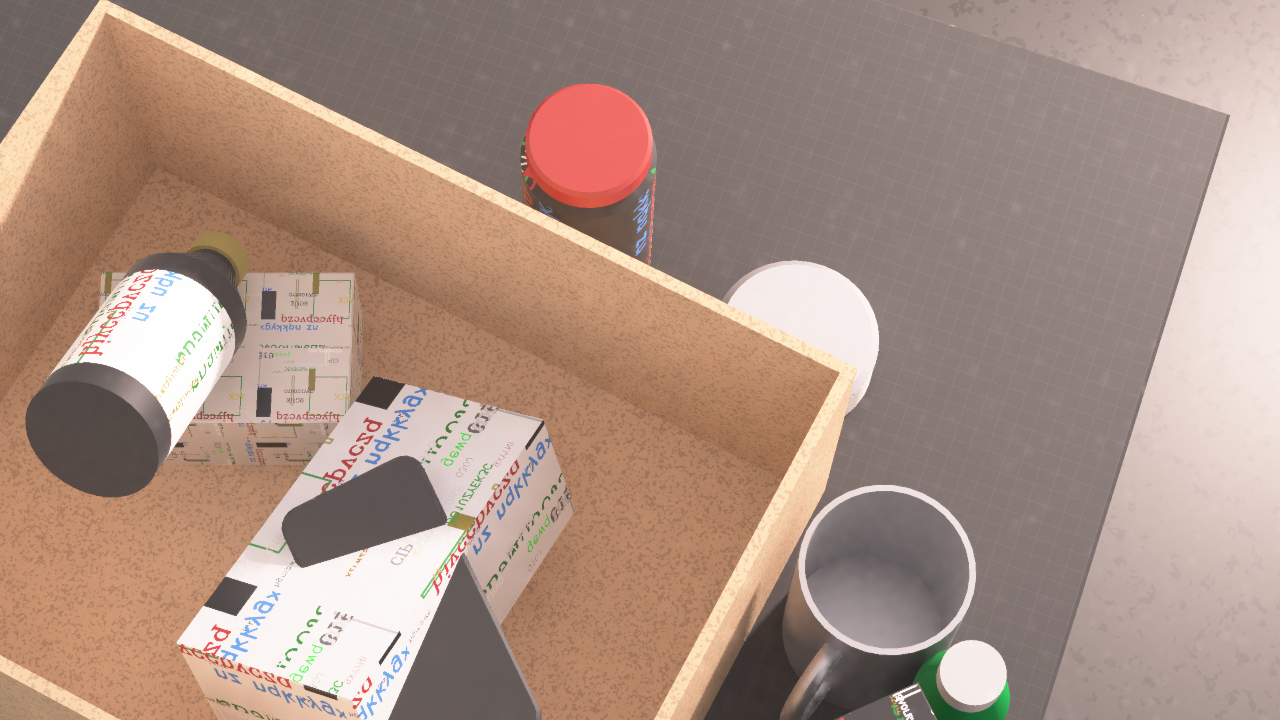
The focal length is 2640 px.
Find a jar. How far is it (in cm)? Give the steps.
Location: (593, 166)
Opposite edges: (583, 233), (593, 84)
Size in the image = √((593 - 583)² + (233 - 84)²) = 149 px
True size ≈ 7.1 cm
Depth = focal length × true size / size in the image = 2640 × 7.1 / 149 = 125.8 cm
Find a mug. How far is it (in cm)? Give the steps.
Location: (873, 596)
Opposite edges: (787, 600), (968, 606)
Size in the image = √((968 - 787)² + (606 - 600)²) = 181 px
True size ≈ 8.5 cm
Depth = focal length × true size / size in the image = 2640 × 8.5 / 181 = 124.0 cm
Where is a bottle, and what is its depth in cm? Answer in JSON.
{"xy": [966, 683], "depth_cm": 118.2}
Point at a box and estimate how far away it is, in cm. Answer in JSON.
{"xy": [387, 591], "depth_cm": 119.8}
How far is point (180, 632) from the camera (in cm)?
131.4
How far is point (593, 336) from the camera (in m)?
1.307
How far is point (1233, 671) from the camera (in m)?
1.972
